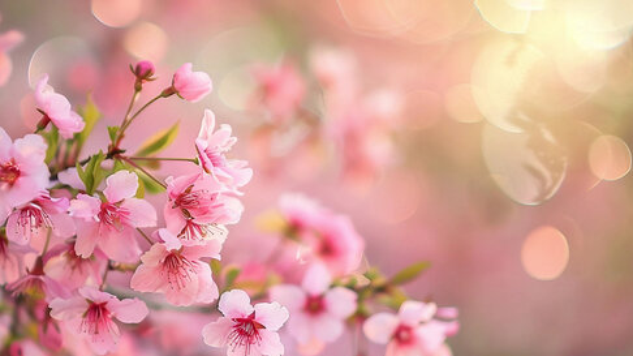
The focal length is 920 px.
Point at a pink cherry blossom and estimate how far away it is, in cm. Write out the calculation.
Position in the image: (98, 316)
Edge pixels: (51, 312), (143, 318)
Apparent size = √((143 − 51)² + (318 − 312)²) = 92 px
True size ≈ 2.9 cm
Distance from the camera = focal length × true size ÷ apparent size = 920 × 2.9 ÷ 92 = 29.0 cm
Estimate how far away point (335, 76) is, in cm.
47.6
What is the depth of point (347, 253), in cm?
35.6
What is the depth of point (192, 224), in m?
0.281
